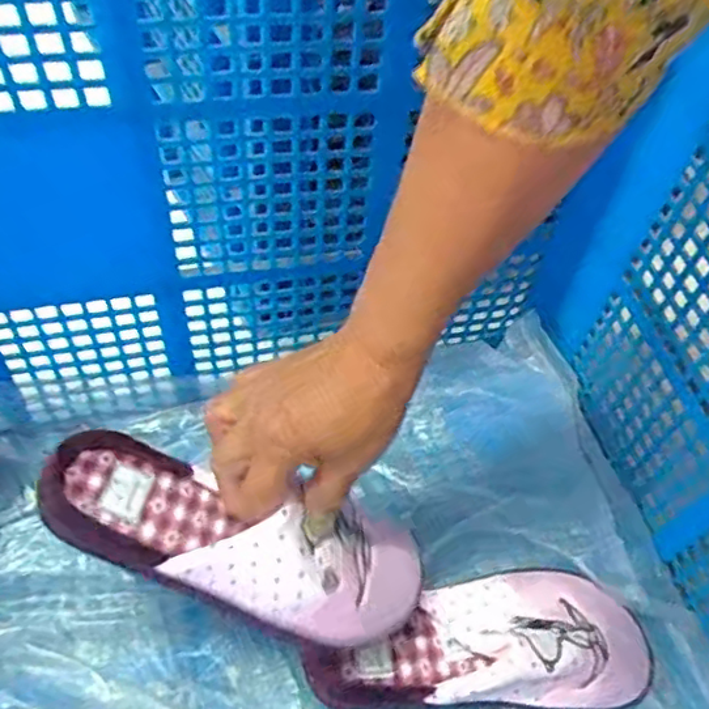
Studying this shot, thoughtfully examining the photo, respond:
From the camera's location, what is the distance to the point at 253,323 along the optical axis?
58.9cm

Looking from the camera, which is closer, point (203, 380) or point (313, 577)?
point (313, 577)

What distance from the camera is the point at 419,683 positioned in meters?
0.492

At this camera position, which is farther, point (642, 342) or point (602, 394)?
point (602, 394)

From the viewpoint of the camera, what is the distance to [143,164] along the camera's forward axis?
459 millimetres

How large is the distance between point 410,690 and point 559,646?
4.06 inches

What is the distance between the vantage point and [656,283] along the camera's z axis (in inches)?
21.05

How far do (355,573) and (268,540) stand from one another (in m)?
0.066

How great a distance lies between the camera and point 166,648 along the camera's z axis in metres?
0.517

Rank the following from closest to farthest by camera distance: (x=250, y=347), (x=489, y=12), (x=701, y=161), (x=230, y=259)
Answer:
(x=489, y=12) → (x=701, y=161) → (x=230, y=259) → (x=250, y=347)

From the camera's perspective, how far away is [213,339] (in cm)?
59.4

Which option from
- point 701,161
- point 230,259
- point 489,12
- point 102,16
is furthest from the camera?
point 230,259

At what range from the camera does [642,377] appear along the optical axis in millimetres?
567

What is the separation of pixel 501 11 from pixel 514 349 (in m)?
0.418

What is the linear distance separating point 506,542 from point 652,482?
0.409 ft

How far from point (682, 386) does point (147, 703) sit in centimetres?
43.5

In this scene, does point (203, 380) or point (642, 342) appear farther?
point (203, 380)

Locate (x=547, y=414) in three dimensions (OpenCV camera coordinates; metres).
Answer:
(0.172, 0.053, 0.651)

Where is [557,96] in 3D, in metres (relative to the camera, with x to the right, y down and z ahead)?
(0.082, -0.104, 0.293)

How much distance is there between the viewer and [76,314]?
21.23 inches

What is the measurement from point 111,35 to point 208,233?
0.152m

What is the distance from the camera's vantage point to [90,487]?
1.414 ft

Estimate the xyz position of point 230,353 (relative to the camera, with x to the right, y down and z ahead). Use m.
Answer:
(-0.103, -0.001, 0.611)
